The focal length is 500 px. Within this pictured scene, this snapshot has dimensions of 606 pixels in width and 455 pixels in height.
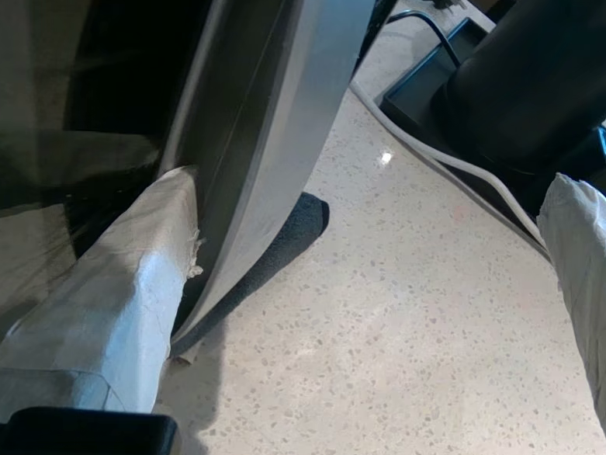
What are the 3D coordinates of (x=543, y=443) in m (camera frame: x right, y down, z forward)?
(0.163, 0.147, 0.334)

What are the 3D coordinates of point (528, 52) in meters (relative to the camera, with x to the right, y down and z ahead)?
(0.174, -0.135, 0.374)

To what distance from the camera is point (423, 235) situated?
38.9 cm

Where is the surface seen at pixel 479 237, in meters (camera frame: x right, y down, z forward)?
(0.148, 0.008, 0.414)

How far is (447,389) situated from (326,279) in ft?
0.346

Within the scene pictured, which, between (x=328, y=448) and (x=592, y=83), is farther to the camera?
(x=592, y=83)

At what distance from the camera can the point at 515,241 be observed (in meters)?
0.429

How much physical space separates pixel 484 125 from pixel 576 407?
0.771ft

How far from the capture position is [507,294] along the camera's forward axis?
392mm

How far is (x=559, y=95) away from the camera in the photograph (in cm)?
37.9

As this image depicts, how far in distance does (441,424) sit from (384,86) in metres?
0.312

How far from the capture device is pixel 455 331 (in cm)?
35.0

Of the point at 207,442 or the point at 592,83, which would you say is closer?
the point at 207,442

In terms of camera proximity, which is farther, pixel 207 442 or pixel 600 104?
pixel 600 104

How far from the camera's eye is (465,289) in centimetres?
37.6

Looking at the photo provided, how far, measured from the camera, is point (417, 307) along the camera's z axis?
34.8cm

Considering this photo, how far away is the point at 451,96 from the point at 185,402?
1.120ft

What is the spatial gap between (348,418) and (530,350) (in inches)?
6.71

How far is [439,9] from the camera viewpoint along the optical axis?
59.9 cm

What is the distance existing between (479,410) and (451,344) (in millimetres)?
45

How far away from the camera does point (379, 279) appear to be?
34.9 centimetres
